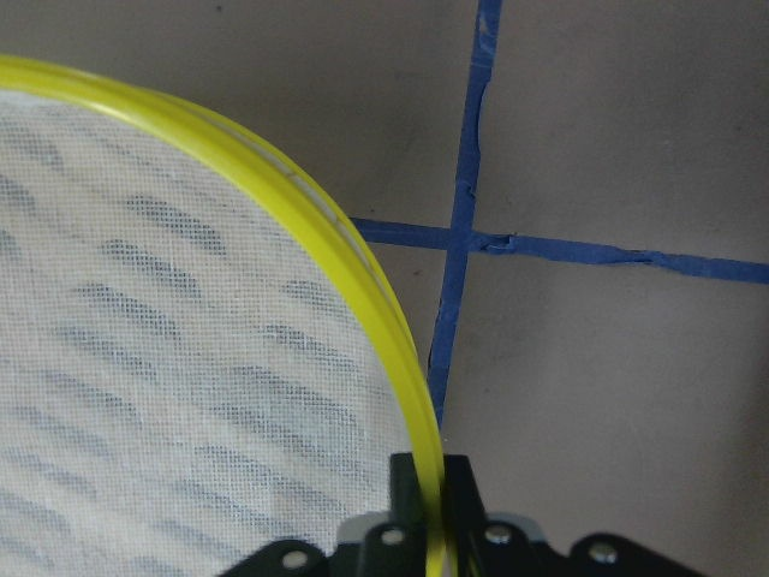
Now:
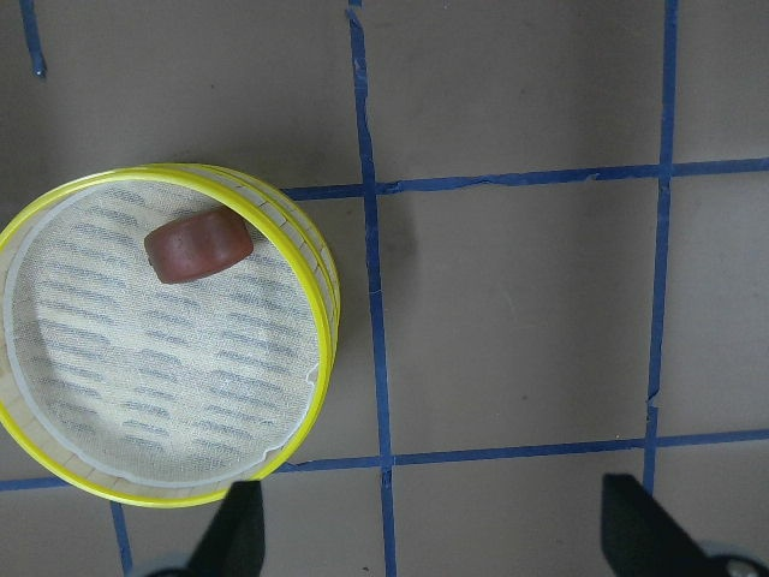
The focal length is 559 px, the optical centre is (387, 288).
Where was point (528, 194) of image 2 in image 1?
[709, 292]
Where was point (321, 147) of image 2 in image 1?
[393, 154]
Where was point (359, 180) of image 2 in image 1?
[446, 223]
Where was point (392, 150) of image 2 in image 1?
[511, 182]
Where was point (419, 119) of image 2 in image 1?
[568, 139]
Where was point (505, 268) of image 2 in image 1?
[647, 403]
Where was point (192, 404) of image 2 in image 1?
out of view
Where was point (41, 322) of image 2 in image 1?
out of view
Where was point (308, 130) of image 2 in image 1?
[376, 120]
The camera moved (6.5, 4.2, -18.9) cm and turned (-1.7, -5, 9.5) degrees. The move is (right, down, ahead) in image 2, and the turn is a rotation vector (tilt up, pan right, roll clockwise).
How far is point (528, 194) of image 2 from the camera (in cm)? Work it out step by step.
Match in image 1: (709, 292)
Lens distortion: small
Corrected for the turn = (709, 292) rotated by (1.7, 5, -9.5) degrees = (773, 215)
Parallax in x = 773 − 528 = 245 px
Pixels from centre = 773 − 387 = 386 px
Depth = (focal length × move right − pixels from centre × move ahead) ÷ parallax = (559 × 6.5 − 386 × (-18.9)) ÷ 245 = (3633.5 − (-7295.4)) ÷ 245 = 10928.9 ÷ 245 = 44.6 cm
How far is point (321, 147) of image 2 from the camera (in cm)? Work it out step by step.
Match in image 1: (393, 154)
Lens distortion: small
Corrected for the turn = (393, 154) rotated by (1.7, 5, -9.5) degrees = (418, 133)
Parallax in x = 418 − 321 = 97 px
Pixels from centre = 418 − 387 = 31 px
Depth = (focal length × move right − pixels from centre × move ahead) ÷ parallax = (559 × 6.5 − 31 × (-18.9)) ÷ 97 = (3633.5 − (-585.9)) ÷ 97 = 4219.4 ÷ 97 = 43.5 cm
